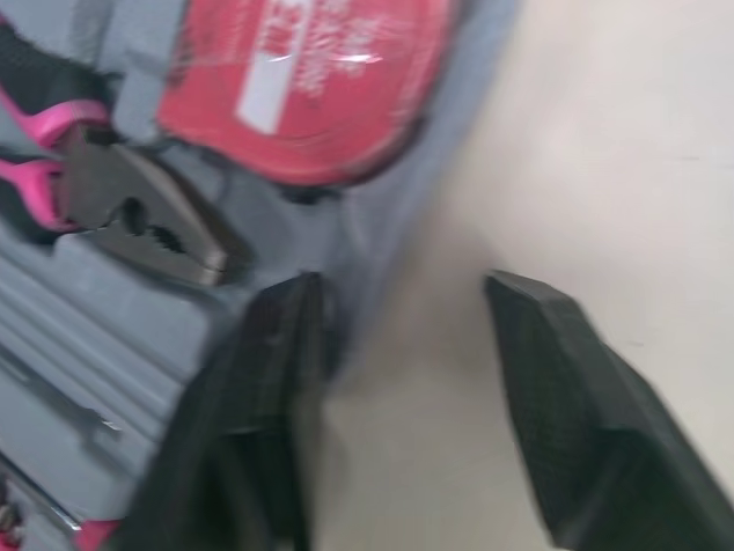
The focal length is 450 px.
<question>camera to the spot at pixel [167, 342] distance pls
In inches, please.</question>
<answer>3.9</answer>
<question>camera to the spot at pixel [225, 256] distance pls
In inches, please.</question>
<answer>3.7</answer>
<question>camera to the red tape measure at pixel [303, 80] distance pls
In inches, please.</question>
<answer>3.3</answer>
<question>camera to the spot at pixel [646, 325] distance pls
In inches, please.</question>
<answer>3.3</answer>
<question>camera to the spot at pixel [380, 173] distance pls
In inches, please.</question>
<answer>3.5</answer>
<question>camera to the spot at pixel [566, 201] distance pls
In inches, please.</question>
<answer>3.5</answer>
